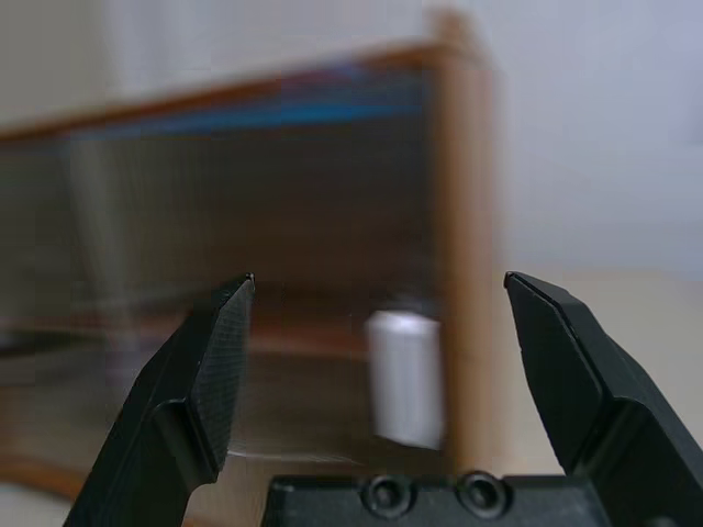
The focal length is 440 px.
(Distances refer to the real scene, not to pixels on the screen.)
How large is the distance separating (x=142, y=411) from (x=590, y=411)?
73 millimetres

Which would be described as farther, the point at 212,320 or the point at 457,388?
the point at 457,388

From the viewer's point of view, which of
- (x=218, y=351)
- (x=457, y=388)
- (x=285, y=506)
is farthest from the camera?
(x=457, y=388)

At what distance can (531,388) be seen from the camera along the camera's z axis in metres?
0.10

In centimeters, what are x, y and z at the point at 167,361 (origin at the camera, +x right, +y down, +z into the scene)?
(-3.1, 1.7, 7.6)

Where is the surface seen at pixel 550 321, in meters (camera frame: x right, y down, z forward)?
(0.041, 0.012, 0.086)

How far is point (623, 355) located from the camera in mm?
75

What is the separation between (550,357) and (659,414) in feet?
0.07

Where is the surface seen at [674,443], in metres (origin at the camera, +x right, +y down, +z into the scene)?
(0.047, 0.026, 0.061)

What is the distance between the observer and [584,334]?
0.08 metres

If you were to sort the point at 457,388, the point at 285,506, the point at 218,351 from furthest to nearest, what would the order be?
the point at 457,388, the point at 218,351, the point at 285,506

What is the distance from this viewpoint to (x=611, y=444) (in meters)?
0.07

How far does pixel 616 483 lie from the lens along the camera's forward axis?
7.1cm

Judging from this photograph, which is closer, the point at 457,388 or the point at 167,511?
the point at 167,511

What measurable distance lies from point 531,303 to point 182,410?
74 millimetres

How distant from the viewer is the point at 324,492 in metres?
0.06

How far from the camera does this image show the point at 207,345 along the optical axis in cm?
7.9

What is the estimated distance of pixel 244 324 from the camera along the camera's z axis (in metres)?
0.10

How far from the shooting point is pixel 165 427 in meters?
0.07

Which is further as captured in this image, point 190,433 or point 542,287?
point 542,287

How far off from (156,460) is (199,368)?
15 mm

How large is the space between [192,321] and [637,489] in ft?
0.27

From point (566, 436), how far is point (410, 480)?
0.111ft
